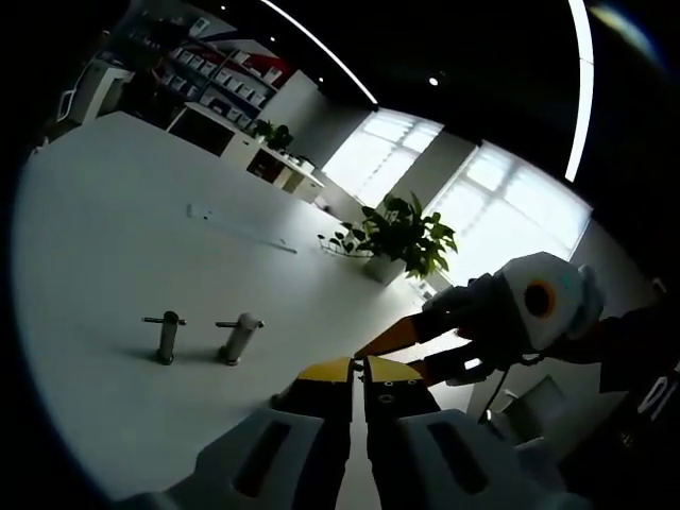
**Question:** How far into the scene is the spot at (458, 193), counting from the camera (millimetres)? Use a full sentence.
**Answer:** The distance between the lens and the spot at (458, 193) is 2513 millimetres.

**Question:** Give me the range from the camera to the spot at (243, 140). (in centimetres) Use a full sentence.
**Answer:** The spot at (243, 140) sits 225.2 centimetres from the camera.

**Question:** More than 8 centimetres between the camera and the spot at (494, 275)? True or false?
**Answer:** True

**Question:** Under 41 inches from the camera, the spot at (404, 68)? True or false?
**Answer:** False

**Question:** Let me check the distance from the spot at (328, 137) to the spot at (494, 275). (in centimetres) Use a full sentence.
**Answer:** The actual distance between the spot at (328, 137) and the spot at (494, 275) is close to 510.0 centimetres.

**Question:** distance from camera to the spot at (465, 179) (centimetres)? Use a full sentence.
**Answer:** Along the camera's viewing axis, the spot at (465, 179) is 249.1 centimetres out.

